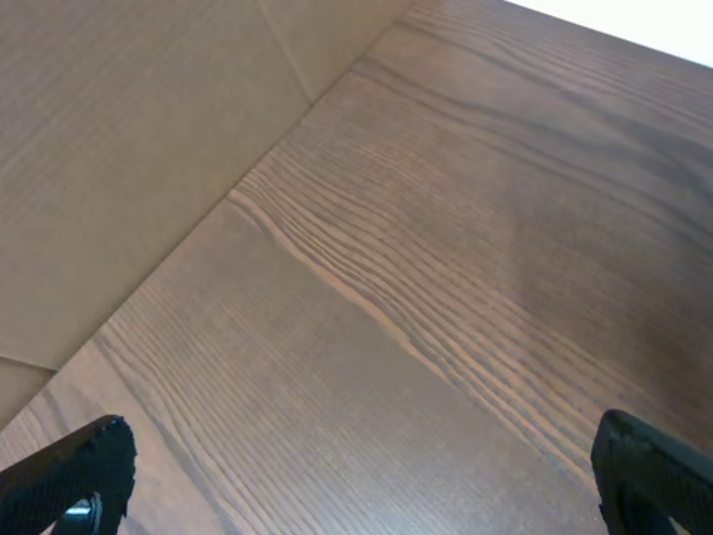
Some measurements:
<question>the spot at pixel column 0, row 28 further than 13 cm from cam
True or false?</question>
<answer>True.</answer>
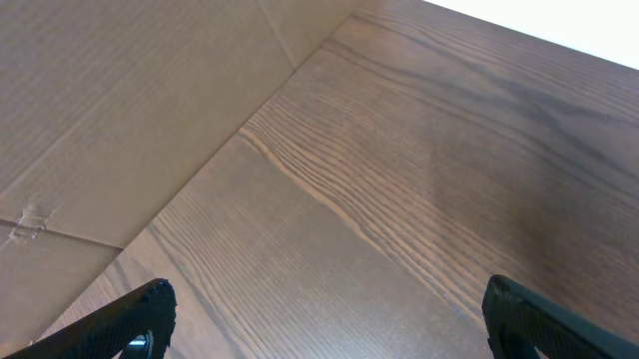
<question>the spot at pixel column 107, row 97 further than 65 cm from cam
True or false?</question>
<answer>False.</answer>
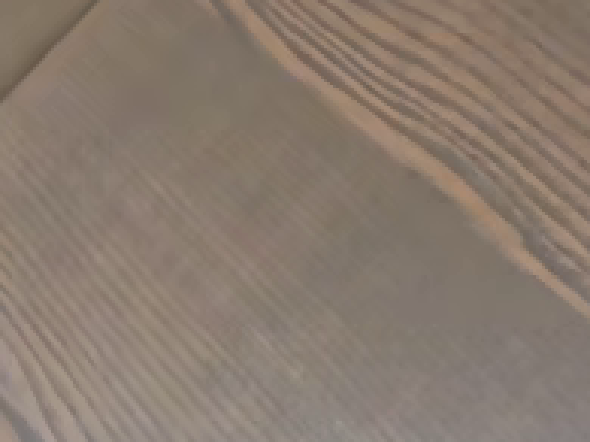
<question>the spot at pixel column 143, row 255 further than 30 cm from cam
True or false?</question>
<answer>True.</answer>
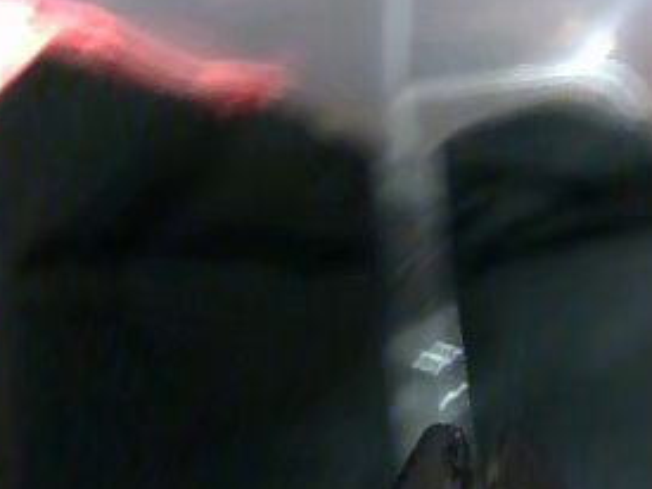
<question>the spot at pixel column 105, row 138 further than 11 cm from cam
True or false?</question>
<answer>True.</answer>
